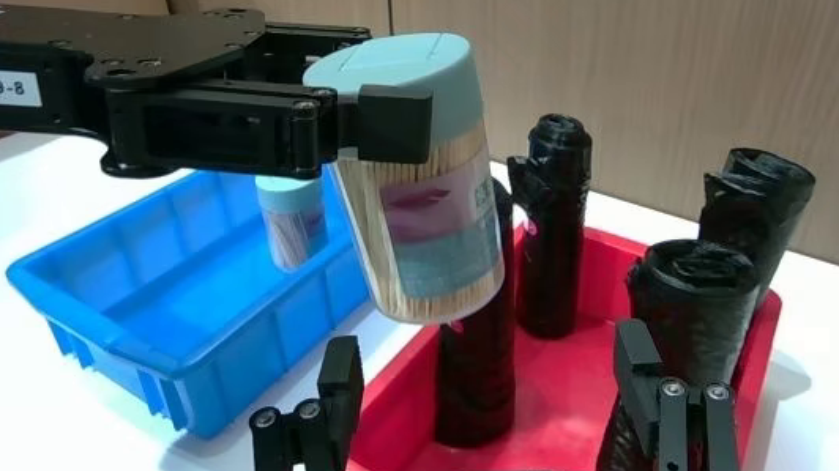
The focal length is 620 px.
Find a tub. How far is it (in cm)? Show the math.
Location: (294, 222)
Edge pixels: (266, 224), (323, 215)
Span in the image = √((323 - 266)² + (224 - 215)²) = 58 px
Physical span ≈ 4.5 cm
Distance from the camera = focal length × physical span / span in the image = 620 × 4.5 / 58 = 48.1 cm
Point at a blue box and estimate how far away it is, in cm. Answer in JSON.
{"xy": [145, 309], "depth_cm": 46.3}
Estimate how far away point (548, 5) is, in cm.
58.2
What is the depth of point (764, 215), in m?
0.332
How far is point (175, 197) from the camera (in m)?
0.494
